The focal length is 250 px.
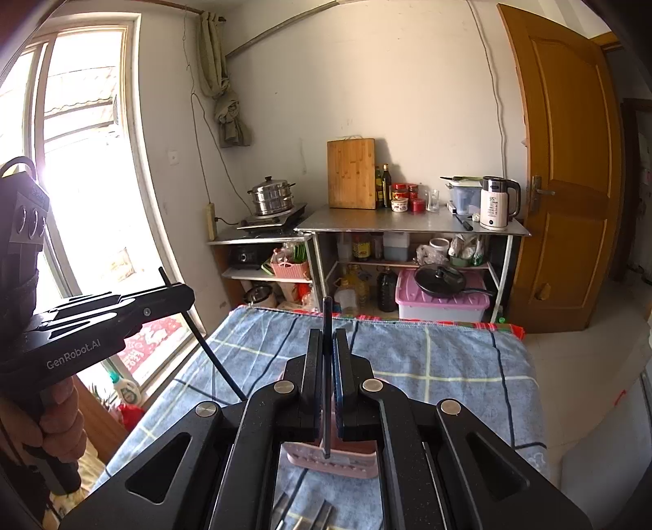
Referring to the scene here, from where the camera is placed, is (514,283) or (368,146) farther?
(368,146)

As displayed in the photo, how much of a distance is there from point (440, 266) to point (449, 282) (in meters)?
0.126

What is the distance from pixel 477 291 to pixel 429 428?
1276 millimetres

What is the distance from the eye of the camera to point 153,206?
3.756 ft

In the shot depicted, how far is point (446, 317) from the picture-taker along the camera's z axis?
120.2 cm

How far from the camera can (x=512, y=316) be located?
46.99 inches

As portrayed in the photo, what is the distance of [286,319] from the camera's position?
25.40 inches

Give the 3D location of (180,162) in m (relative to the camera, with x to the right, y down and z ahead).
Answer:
(-0.855, -0.662, 1.206)

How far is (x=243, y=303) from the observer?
184.7 cm

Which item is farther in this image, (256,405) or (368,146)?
(368,146)

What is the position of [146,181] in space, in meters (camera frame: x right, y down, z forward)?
(-0.986, -0.515, 1.068)

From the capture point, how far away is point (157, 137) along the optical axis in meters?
1.020

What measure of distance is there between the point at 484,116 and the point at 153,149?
1.897 meters

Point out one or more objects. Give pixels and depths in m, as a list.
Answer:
- blue checked cloth (448, 367): 0.430 m

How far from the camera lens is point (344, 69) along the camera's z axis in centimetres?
116.1

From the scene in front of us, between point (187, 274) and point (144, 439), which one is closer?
point (144, 439)

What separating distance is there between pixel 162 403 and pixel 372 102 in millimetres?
1678

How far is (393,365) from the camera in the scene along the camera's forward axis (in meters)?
0.465
